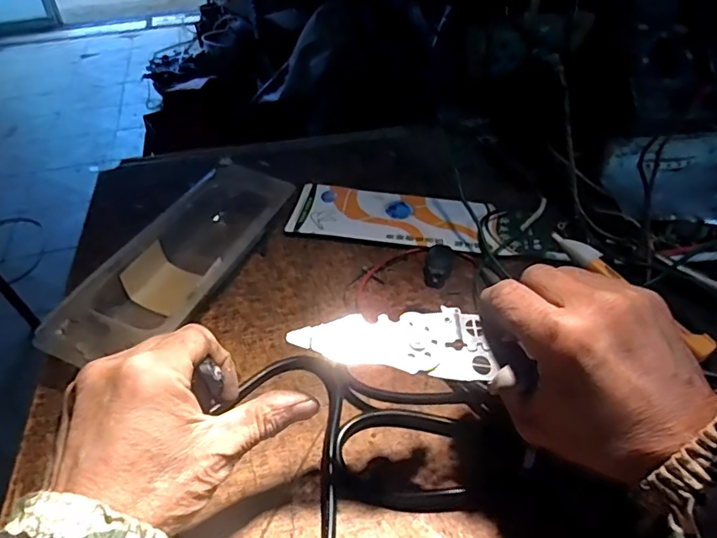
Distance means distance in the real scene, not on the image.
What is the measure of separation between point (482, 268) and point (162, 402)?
12.12 inches

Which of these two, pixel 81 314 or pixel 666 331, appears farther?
pixel 81 314

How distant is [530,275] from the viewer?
0.971ft

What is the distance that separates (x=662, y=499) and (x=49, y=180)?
248.6 cm

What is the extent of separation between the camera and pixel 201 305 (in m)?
0.443

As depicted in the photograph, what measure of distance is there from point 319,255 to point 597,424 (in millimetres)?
295

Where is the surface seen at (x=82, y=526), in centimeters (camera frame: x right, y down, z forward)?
(-11.5, 10.7, 22.0)

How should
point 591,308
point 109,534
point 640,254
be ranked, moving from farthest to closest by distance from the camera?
1. point 640,254
2. point 591,308
3. point 109,534

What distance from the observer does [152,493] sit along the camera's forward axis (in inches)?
9.40

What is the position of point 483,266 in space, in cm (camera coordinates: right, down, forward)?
(11.1, -0.2, 47.1)

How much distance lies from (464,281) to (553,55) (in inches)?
10.62

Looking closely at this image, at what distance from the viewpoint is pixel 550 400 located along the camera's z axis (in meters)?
0.266

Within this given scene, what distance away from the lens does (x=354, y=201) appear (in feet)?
1.821

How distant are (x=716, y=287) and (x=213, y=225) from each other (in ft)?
1.470

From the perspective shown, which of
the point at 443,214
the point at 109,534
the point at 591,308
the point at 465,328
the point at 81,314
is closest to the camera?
the point at 109,534

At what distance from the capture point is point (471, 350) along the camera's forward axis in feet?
0.955

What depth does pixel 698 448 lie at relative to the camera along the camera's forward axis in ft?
0.767

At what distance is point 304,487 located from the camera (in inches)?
12.93

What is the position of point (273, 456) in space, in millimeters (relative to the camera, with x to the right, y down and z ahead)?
(-55, 122, 345)

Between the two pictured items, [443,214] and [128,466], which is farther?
[443,214]

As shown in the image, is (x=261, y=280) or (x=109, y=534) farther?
(x=261, y=280)

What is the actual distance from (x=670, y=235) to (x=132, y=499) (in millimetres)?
499

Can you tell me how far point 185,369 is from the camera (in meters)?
0.262
